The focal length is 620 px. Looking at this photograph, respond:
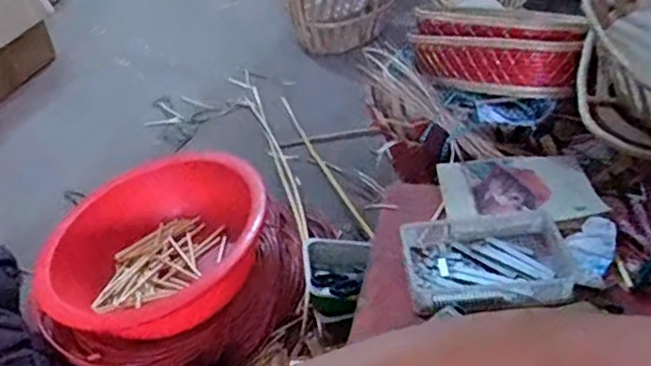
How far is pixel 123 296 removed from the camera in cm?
119.2

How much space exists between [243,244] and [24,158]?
1.11 m

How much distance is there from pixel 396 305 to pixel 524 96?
0.57m

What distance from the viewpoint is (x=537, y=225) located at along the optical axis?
1017 millimetres

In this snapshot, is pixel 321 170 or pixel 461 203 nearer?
pixel 461 203

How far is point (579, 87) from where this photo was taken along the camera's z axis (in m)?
1.11

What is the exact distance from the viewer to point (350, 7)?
2517mm

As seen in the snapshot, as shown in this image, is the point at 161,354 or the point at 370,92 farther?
the point at 370,92

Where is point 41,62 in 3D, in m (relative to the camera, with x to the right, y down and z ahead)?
(-1.046, -0.445, 2.268)

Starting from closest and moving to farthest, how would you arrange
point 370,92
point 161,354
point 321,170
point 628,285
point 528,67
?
point 628,285 → point 161,354 → point 528,67 → point 370,92 → point 321,170

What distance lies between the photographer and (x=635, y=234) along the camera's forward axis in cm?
103.9

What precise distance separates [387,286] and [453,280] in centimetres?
10.3

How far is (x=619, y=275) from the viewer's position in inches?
37.22

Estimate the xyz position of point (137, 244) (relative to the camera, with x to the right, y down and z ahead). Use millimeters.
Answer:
(-393, 128, 1284)

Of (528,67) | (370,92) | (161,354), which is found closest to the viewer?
(161,354)

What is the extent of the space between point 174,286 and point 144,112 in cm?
99.3

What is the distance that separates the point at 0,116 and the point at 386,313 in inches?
63.68

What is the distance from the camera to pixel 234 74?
7.240 feet

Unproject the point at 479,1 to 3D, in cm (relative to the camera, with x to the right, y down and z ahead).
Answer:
(58.2, -68.5, 232.0)

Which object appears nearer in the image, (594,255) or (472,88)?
(594,255)

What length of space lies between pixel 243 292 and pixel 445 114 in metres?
0.53

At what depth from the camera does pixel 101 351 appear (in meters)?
1.08

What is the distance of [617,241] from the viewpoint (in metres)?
1.03
